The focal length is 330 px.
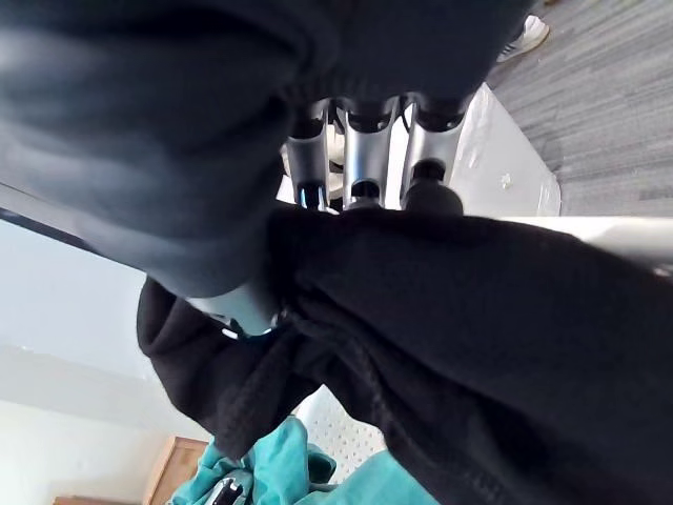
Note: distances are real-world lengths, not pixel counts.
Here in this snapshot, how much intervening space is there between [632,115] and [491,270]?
959mm

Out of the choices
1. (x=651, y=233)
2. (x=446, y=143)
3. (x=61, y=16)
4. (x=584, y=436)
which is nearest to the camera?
(x=61, y=16)

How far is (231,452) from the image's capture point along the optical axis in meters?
0.10

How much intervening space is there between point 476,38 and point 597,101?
1.02 meters

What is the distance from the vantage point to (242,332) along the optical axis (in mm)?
90

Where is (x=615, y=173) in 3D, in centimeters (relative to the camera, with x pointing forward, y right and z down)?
(69.1, 61.6, -19.8)

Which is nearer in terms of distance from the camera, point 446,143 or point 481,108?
point 446,143

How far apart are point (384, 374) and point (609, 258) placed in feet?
0.16

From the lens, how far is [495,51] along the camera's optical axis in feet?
0.23

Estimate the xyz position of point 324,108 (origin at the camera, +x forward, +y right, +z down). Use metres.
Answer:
(0.124, 0.001, -0.059)

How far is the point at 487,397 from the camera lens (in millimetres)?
67

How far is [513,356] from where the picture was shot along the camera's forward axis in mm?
64

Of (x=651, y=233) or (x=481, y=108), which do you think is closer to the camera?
(x=651, y=233)

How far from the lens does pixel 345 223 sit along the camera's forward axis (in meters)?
0.07

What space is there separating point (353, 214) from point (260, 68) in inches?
1.44

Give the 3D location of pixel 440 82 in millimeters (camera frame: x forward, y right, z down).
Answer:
(70, 25, -39)

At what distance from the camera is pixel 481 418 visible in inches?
2.66

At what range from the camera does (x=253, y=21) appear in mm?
46

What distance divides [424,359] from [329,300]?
2.4cm

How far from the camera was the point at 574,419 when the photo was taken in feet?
0.20

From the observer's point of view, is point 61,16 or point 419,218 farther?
point 419,218

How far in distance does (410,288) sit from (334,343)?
0.079ft

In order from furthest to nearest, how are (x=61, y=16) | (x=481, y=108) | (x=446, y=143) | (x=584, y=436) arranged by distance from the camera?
(x=481, y=108), (x=446, y=143), (x=584, y=436), (x=61, y=16)
